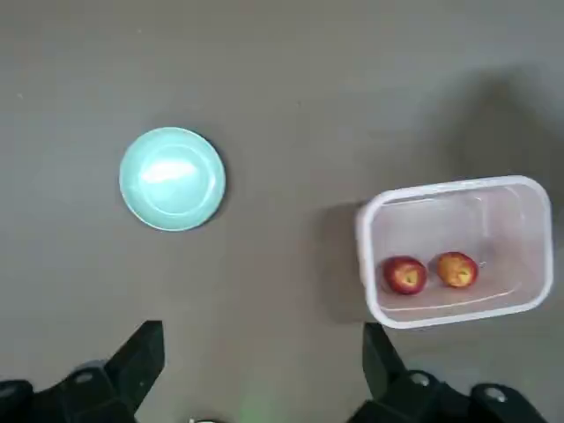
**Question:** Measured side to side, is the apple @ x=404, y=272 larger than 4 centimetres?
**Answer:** Yes.

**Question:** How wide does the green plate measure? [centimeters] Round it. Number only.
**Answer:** 20

